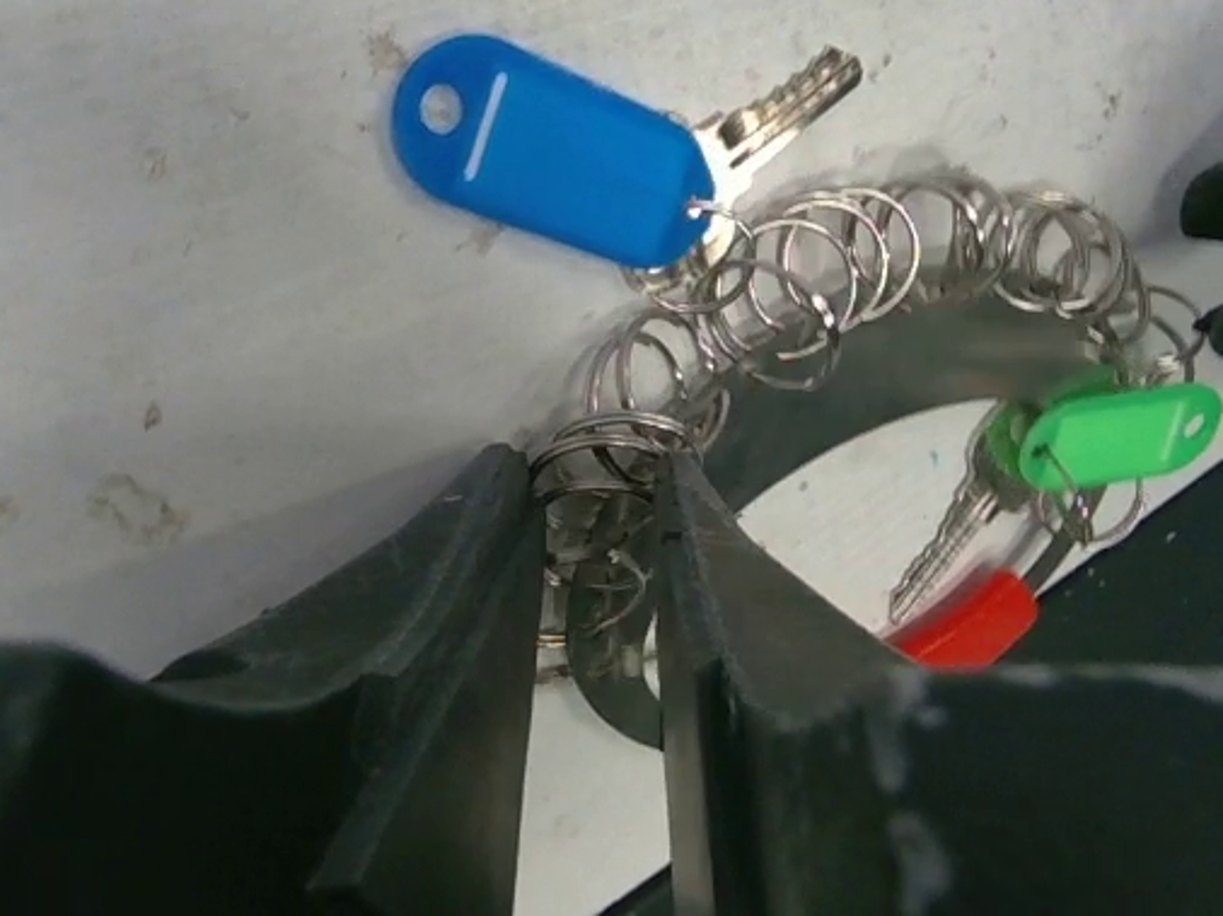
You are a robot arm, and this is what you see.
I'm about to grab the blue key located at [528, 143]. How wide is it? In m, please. 0.021 m
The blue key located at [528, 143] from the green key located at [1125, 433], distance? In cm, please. 14.4 cm
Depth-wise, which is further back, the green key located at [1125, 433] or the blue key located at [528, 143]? The green key
